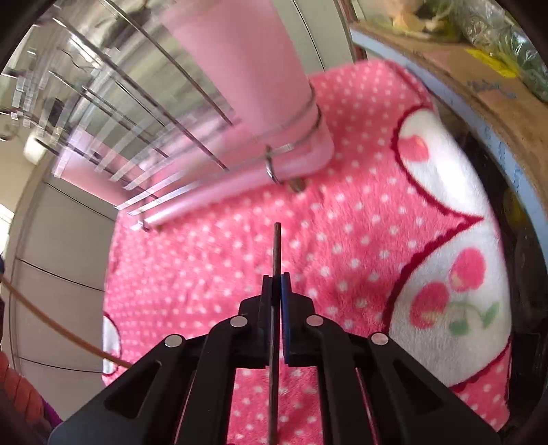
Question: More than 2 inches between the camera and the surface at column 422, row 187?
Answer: yes

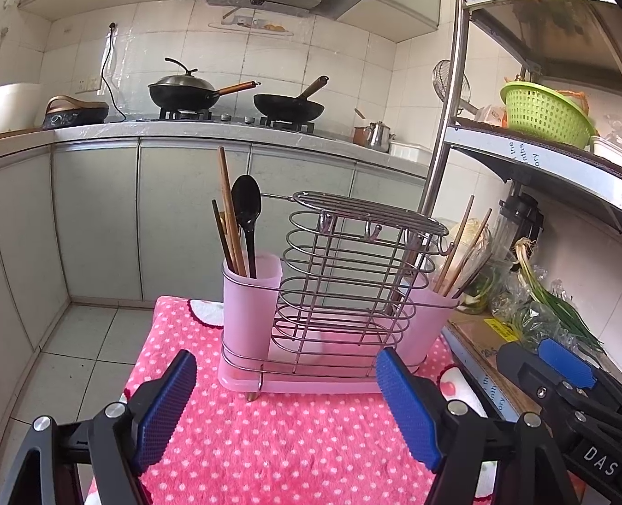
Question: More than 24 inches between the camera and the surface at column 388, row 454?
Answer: no

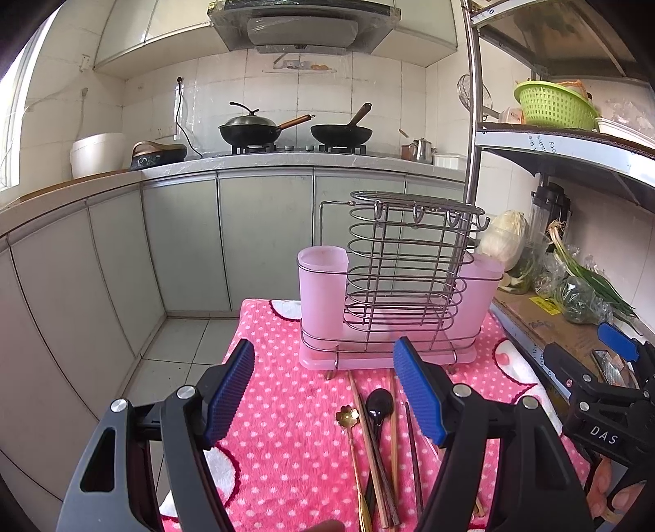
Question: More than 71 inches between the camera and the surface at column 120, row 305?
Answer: no

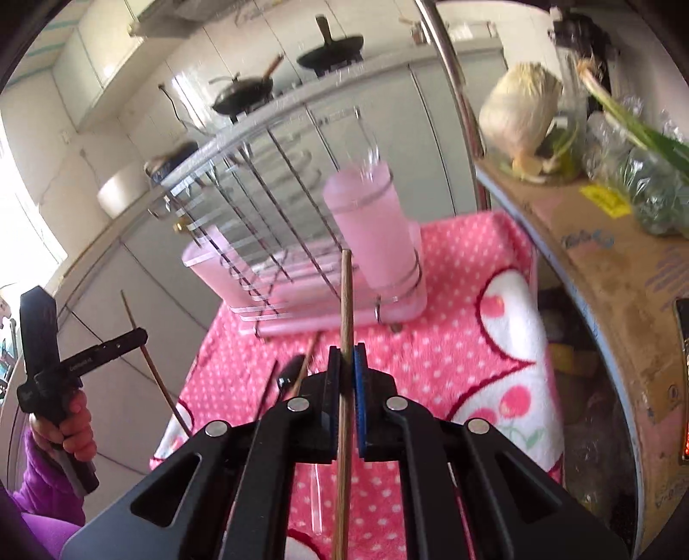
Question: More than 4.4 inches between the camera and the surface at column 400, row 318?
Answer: yes

